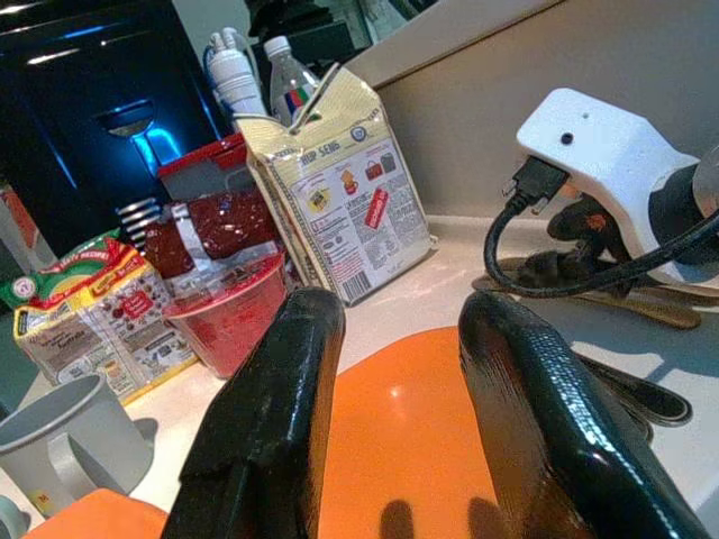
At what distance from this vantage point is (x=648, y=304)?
29.2 centimetres

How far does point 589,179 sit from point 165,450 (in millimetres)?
361

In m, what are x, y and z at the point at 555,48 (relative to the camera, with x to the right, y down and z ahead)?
(0.136, -0.158, 0.320)

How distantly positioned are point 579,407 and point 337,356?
4.3 cm

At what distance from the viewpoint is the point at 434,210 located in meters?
0.55

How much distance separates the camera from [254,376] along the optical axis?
0.07 m

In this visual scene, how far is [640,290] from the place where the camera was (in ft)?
1.00

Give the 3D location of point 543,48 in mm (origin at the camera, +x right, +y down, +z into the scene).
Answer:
(130, -161, 328)

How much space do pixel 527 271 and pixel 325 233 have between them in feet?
0.78

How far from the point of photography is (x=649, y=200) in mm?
207

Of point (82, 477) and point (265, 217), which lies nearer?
point (82, 477)

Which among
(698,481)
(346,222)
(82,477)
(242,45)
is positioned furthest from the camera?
(242,45)

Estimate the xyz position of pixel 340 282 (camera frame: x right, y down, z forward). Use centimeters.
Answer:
(-2.4, 1.2, 47.6)

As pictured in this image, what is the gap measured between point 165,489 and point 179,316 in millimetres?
148

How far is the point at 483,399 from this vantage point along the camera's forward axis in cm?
9.1

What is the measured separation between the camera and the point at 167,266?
502mm

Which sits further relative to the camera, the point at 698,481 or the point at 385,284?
the point at 385,284

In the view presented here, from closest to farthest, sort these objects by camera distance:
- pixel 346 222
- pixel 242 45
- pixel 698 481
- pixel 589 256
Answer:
pixel 698 481 < pixel 589 256 < pixel 346 222 < pixel 242 45

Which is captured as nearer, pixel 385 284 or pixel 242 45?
pixel 385 284

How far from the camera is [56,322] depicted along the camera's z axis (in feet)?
1.46

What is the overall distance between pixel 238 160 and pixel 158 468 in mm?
351

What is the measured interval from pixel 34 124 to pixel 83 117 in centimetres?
5.2

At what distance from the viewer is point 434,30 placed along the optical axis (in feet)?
1.23
